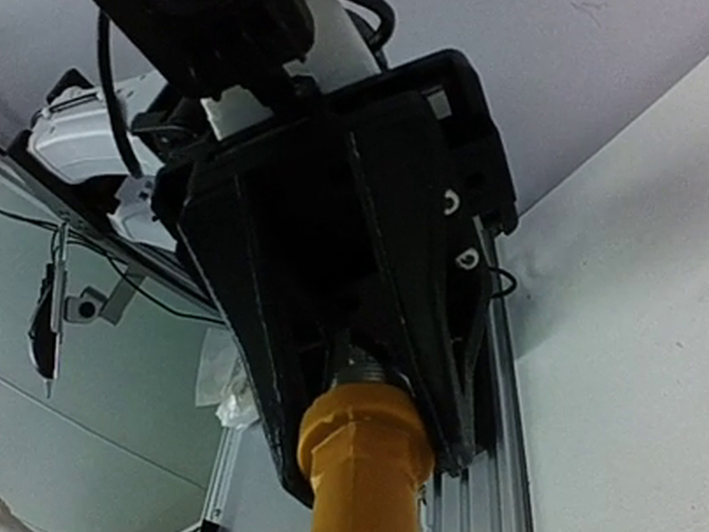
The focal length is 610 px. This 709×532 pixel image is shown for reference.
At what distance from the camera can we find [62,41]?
20.88 inches

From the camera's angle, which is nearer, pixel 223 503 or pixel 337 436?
pixel 337 436

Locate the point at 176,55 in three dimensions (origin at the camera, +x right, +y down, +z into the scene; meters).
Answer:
(-0.039, -0.046, 0.122)

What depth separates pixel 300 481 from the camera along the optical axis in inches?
4.60

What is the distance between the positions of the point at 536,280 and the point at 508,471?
0.192 meters

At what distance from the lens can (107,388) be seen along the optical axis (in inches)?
38.10

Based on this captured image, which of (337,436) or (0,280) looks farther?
(0,280)

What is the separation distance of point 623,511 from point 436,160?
0.293m

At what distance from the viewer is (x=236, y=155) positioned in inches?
6.14

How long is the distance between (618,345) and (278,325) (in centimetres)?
35.1

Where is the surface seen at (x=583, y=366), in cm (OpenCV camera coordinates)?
(17.3, 7.5, 43.0)

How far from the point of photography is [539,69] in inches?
21.25

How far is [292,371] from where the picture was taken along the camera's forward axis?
0.128 m

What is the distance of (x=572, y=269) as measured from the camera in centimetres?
50.3

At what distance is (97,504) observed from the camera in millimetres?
1032

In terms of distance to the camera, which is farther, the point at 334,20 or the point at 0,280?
the point at 0,280

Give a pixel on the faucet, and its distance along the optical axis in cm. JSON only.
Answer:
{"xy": [364, 510], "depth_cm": 9.0}

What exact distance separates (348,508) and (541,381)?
40.3 cm
